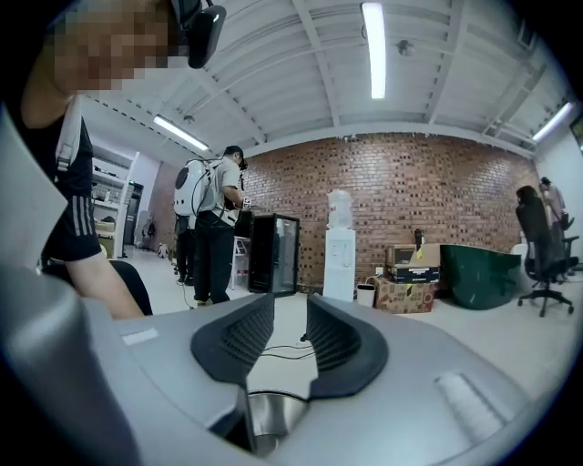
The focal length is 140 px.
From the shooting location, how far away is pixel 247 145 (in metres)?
2.544

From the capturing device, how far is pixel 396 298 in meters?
1.071

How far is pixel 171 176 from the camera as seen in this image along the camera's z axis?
10.154ft

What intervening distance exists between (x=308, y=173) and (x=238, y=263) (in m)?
1.765

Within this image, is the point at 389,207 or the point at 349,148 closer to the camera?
the point at 389,207

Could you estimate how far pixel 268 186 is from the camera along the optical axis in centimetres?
231.8

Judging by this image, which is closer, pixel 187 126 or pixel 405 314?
pixel 405 314

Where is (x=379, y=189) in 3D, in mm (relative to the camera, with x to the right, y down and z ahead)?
(1196, -527, 1655)

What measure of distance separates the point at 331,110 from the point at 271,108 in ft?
3.110

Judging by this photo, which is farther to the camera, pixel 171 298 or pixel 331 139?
pixel 331 139

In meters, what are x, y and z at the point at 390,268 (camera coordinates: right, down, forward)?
(1.141, 0.472, 1.357)

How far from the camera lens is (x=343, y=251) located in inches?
53.19

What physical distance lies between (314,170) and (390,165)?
1136 millimetres

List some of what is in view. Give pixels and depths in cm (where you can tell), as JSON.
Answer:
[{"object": "black fridge", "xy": [272, 253], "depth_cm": 169.3}, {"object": "backpack", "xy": [190, 189]}, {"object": "water dispenser", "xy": [341, 245]}]

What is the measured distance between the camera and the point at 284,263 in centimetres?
178.7

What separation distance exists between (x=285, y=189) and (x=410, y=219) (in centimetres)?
186.7

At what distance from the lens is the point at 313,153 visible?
82.10 inches

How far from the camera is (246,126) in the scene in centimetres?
197.1
